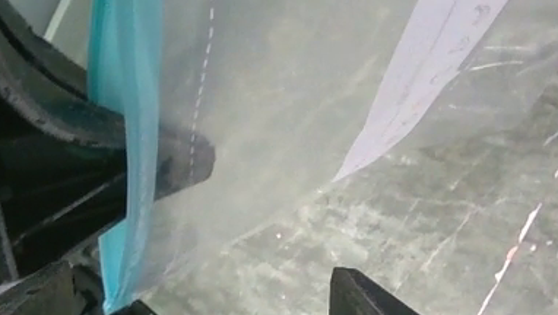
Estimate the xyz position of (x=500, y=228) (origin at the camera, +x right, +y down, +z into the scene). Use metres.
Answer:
(0.128, 0.042, 0.379)

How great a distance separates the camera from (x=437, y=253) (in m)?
0.40

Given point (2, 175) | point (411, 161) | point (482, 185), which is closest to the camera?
point (2, 175)

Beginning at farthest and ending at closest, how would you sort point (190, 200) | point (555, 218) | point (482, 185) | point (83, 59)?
point (83, 59)
point (482, 185)
point (555, 218)
point (190, 200)

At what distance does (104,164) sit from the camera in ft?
0.62

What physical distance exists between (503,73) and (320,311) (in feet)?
0.63

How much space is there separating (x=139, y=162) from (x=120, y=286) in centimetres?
8.4

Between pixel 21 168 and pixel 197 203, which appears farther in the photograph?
pixel 197 203

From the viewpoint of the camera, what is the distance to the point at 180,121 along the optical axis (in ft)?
0.61

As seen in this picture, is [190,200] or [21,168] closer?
[21,168]

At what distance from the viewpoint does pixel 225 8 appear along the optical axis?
15.8 cm

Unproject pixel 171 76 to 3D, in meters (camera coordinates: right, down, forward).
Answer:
(-0.029, -0.021, 0.168)

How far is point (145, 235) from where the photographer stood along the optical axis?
0.21 metres

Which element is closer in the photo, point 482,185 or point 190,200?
point 190,200

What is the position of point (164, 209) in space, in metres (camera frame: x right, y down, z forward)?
(-0.039, 0.018, 0.211)

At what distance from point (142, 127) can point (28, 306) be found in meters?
0.07

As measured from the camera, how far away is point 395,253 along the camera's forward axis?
41.3cm

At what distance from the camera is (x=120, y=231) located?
0.718ft

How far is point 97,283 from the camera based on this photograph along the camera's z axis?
1.831 feet

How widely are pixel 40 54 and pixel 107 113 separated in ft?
0.08

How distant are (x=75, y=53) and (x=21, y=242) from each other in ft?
0.95

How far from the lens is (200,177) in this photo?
8.40 inches

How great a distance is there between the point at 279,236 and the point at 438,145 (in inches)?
5.20
